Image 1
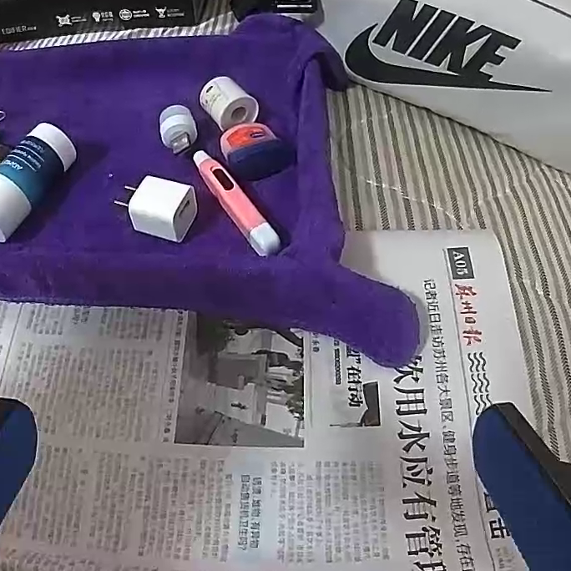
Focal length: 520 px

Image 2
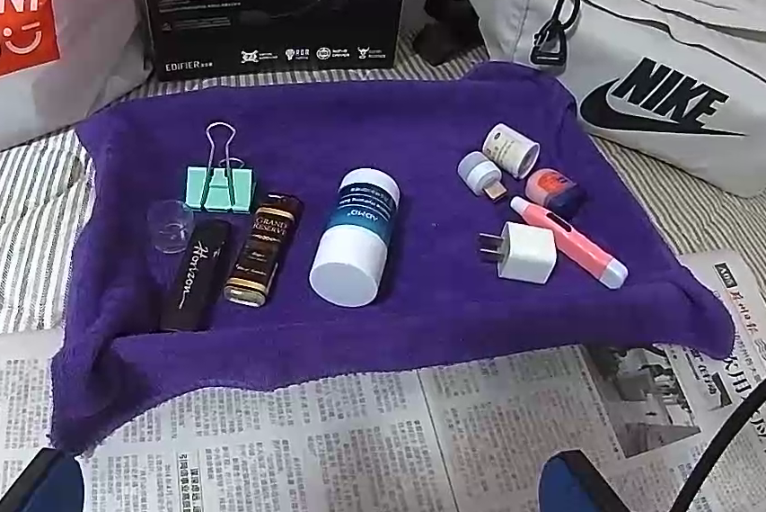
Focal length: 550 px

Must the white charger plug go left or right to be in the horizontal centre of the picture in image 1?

right

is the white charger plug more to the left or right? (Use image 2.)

right

